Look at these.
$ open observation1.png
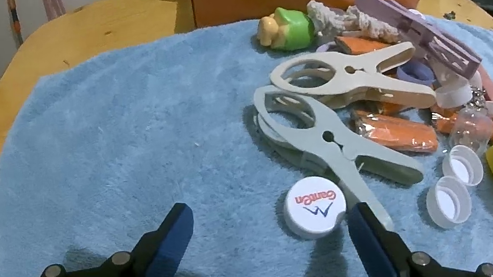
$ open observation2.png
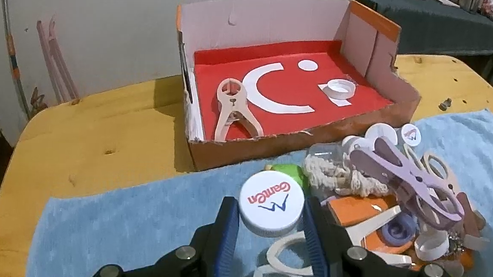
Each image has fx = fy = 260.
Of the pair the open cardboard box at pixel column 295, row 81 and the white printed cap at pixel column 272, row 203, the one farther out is the open cardboard box.
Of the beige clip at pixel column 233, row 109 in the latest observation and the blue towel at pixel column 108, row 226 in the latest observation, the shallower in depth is the blue towel.
